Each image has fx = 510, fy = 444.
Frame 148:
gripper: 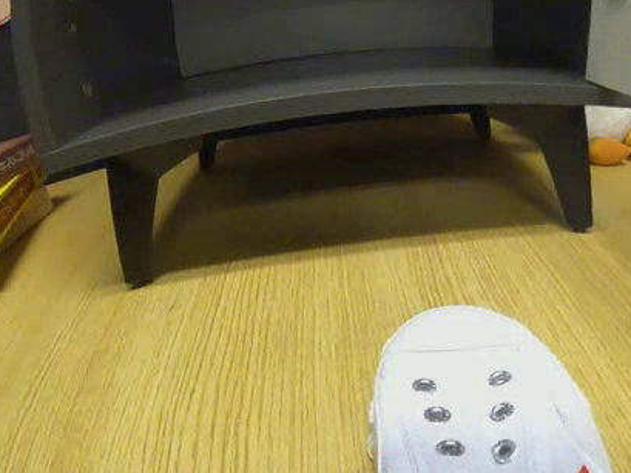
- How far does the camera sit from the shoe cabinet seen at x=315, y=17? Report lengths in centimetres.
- Approx. 47.5 cm
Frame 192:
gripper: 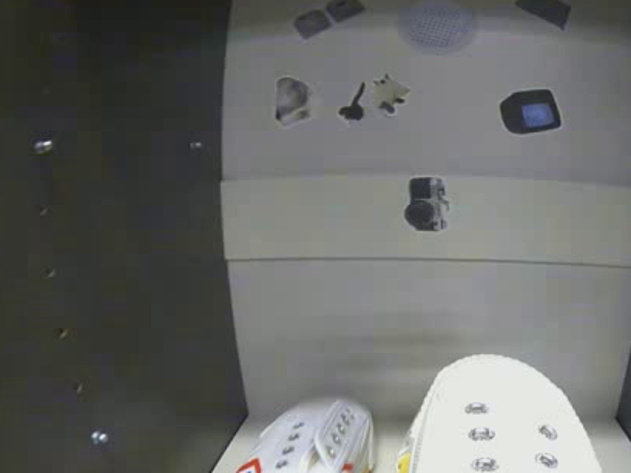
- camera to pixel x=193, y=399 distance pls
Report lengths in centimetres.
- Approx. 32.4 cm
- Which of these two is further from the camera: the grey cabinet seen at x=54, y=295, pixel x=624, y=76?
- Pixel x=624, y=76
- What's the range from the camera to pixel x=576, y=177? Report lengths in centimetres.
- Approx. 34.2 cm
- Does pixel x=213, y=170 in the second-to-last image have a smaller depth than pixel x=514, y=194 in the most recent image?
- Nope
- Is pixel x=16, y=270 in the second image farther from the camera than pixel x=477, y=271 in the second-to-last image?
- Nope
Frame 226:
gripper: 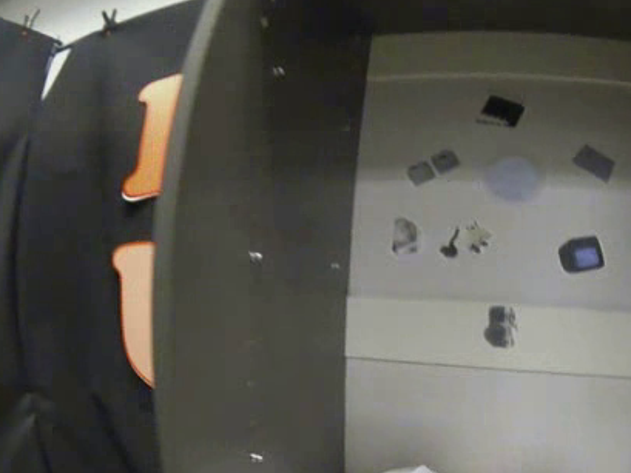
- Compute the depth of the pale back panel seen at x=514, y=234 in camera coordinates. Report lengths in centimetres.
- Approx. 47.3 cm
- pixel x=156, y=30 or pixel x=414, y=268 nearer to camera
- Pixel x=414, y=268
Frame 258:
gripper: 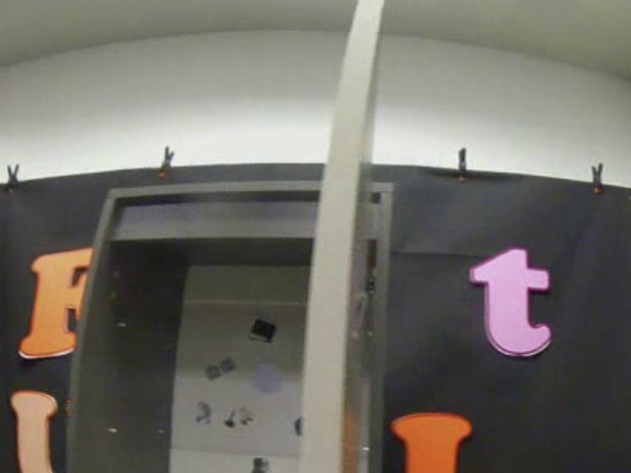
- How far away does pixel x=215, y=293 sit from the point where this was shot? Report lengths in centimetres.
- Approx. 88.9 cm
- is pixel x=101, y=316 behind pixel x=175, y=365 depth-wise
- Nope
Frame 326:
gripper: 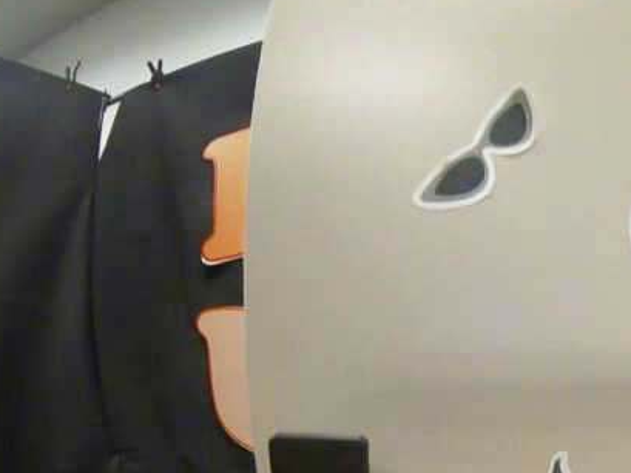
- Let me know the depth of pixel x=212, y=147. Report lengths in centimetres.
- Approx. 107.6 cm
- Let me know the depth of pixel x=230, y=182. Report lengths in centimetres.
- Approx. 100.0 cm
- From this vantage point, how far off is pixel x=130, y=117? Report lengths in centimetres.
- Approx. 124.6 cm
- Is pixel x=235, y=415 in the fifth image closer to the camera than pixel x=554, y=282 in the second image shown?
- Nope
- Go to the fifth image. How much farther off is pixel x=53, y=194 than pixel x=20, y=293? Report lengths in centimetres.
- Approx. 15.4 cm
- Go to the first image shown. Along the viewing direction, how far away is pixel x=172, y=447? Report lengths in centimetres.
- Approx. 19.8 cm
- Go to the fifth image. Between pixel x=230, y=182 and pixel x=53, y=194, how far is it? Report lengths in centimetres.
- Approx. 41.9 cm
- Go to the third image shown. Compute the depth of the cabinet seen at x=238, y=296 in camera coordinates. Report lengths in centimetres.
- Approx. 32.5 cm
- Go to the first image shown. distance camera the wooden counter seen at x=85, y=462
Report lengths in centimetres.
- Approx. 19.6 cm
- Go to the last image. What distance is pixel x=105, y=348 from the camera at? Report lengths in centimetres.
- Approx. 97.8 cm
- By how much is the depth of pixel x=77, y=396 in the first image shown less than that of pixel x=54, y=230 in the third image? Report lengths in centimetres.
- 70.6 cm
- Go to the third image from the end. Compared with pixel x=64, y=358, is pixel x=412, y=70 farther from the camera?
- Nope
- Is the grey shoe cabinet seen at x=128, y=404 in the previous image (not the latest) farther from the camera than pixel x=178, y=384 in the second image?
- Yep
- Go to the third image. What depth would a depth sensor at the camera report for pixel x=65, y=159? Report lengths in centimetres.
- Approx. 99.3 cm
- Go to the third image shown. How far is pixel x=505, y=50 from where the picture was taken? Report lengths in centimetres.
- Approx. 52.6 cm
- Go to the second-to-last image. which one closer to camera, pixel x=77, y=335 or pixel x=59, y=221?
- Pixel x=77, y=335
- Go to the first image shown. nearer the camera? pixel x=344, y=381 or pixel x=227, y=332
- Pixel x=344, y=381
